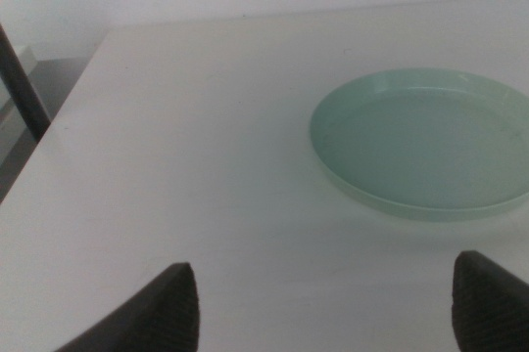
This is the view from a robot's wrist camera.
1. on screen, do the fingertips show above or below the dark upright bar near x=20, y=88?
below
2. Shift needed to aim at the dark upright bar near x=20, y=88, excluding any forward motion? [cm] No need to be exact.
26 left, then 1 up
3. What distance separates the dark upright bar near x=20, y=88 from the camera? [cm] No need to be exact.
38
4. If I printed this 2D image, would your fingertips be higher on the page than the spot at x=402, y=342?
yes
